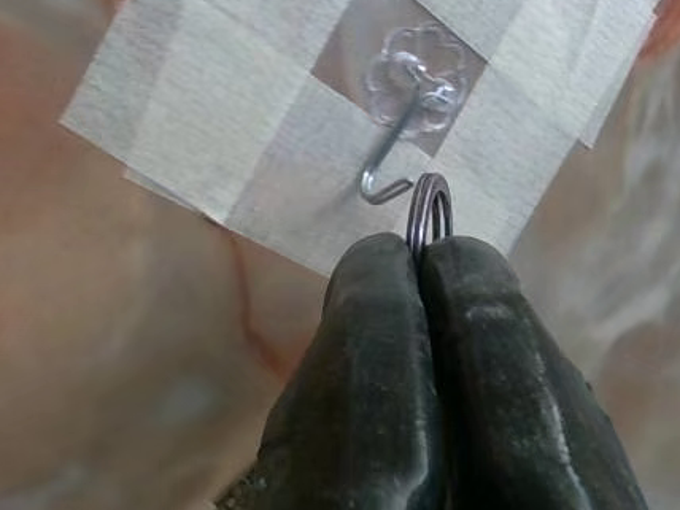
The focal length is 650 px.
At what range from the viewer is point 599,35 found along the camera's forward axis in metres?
0.145

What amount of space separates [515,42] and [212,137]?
6.9 cm

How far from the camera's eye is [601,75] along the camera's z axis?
0.488ft

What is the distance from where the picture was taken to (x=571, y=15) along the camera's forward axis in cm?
13.9

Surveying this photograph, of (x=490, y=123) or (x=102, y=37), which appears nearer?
(x=102, y=37)

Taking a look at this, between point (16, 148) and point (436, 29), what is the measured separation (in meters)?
0.082

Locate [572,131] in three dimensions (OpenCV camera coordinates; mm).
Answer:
(56, -30, 151)

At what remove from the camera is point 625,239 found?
0.567ft

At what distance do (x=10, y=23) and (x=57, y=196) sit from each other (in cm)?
2.9

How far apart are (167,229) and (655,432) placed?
178 mm

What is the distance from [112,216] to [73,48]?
3.0 cm

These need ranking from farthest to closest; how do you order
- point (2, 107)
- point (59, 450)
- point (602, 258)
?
point (602, 258)
point (59, 450)
point (2, 107)

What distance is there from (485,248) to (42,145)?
75mm

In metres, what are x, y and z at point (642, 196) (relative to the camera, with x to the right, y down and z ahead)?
(0.082, -0.016, 0.170)

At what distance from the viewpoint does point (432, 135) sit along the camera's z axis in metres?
0.137

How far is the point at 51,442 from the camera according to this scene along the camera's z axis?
128 mm

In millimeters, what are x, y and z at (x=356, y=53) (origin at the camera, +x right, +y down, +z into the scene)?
(3, -40, 123)

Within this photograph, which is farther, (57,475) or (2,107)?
(57,475)

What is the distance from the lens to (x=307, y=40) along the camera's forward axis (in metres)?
0.118

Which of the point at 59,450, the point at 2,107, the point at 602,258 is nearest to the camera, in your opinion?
the point at 2,107

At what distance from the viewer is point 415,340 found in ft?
0.220

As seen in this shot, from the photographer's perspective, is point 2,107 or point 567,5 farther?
point 567,5

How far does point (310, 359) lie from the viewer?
0.066m
